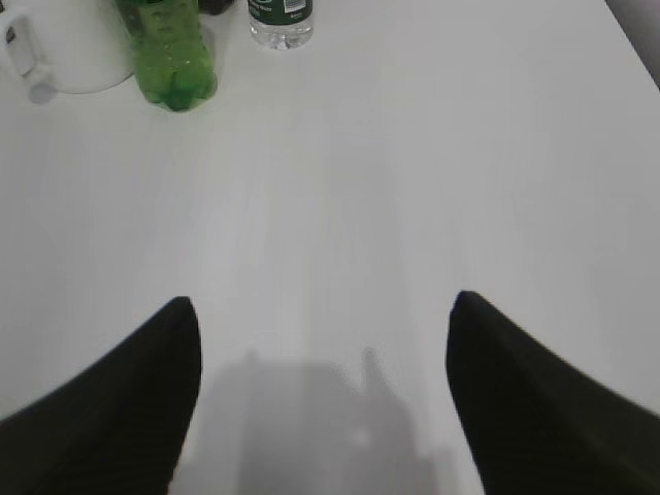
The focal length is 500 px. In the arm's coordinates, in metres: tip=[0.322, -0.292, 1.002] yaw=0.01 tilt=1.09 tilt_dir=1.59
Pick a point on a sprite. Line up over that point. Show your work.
Sprite: pixel (170, 52)
Where the gripper would land: (332, 485)
Offset right in the image ≈ -0.108 m
Offset up in the image ≈ 0.273 m
Image right, in the arm's axes = (cos(yaw), sin(yaw)) = (cos(0.01), sin(0.01)) = (1.000, 0.010)
Image up, in the arm's axes = (-sin(yaw), cos(yaw)) = (-0.010, 1.000)
Move = offset right × image right + offset up × image up = -0.108 × (1.000, 0.010) + 0.273 × (-0.010, 1.000) = (-0.111, 0.272) m
New position = tip + move = (0.322, -0.292) + (-0.111, 0.272) = (0.211, -0.020) m
Length of the move = √((-0.111)² + 0.272²) = 0.294 m
Lined up to begin with (within 0.02 m)? 0.294 ≥ 0.02, so no
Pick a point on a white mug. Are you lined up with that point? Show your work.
White mug: pixel (62, 46)
Where the gripper would land: (332, 485)
Offset right in the image ≈ -0.190 m
Offset up in the image ≈ 0.285 m
Image right, in the arm's axes = (cos(yaw), sin(yaw)) = (cos(0.01), sin(0.01)) = (1.000, 0.010)
Image up, in the arm's axes = (-sin(yaw), cos(yaw)) = (-0.010, 1.000)
Move = offset right × image right + offset up × image up = -0.190 × (1.000, 0.010) + 0.285 × (-0.010, 1.000) = (-0.193, 0.283) m
New position = tip + move = (0.322, -0.292) + (-0.193, 0.283) = (0.129, -0.009) m
Length of the move = √((-0.193)² + 0.283²) = 0.343 m
Lined up (within 0.02 m)? 0.343 ≥ 0.02, so no
